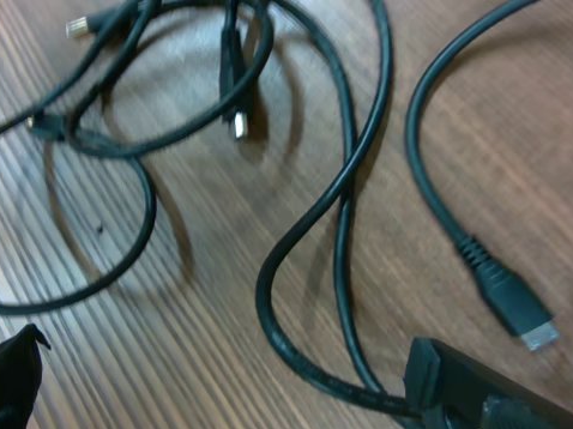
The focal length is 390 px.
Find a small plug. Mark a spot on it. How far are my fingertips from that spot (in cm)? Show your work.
Where the fingertips would meet: at (228, 357), depth ≈ 9.5 cm
Small plug: at (519, 310), depth ≈ 13.8 cm
Ahead = object depth - fingertip depth = 13.8 - 9.5 = 4.3 cm
Right of the fingertips ≈ 10.4 cm
Down from the fingertips ≈ 0.0 cm
Distance = √(ahead² + right² + down²) = √(4.3² + 10.4² + 0.0²) = 11.3 cm
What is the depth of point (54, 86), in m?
0.231
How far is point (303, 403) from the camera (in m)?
0.166
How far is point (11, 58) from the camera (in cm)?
24.6
